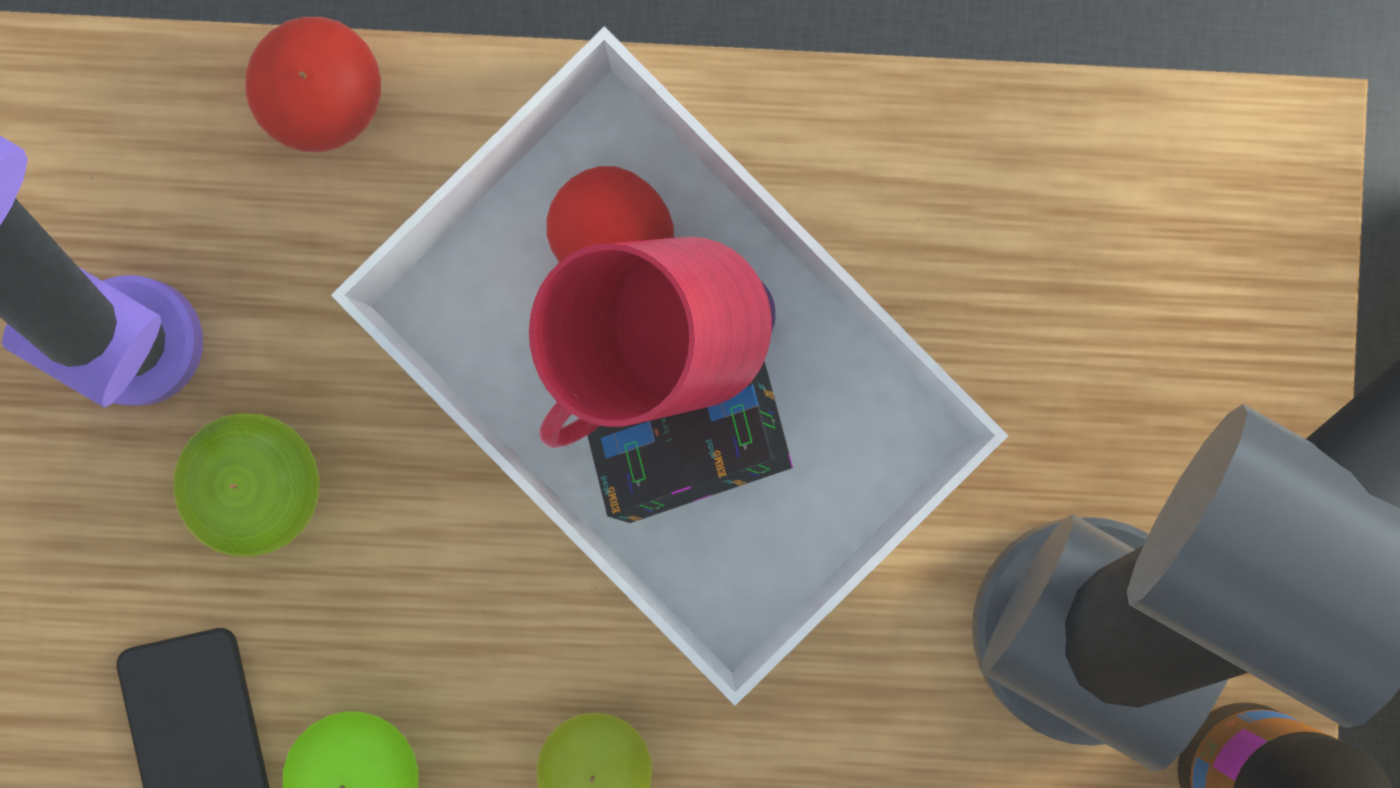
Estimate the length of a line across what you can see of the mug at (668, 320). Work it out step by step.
Real size ≈ 13.1 cm
Endpoints: (532, 358), (766, 294)
Apparent size = sqrt((766 - 532)^2 + (358 - 294)^2) = 243 px
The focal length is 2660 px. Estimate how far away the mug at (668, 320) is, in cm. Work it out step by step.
Distance = focal length * real size / apparent size = 2660 * 13.1 / 243 = 143.4 cm
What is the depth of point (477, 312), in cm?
150.6
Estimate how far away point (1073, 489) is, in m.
1.51
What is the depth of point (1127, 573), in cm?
124.7
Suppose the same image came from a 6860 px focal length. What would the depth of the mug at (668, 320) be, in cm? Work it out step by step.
Distance = focal length * real size / apparent size = 6860 * 13.1 / 243 = 369.8 cm
